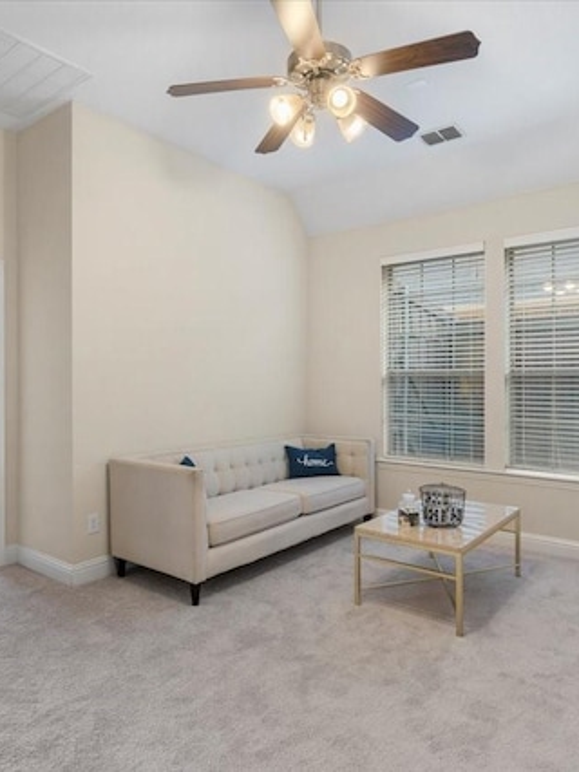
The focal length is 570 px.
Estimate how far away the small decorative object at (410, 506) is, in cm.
353.9
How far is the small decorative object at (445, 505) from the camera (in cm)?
339.8
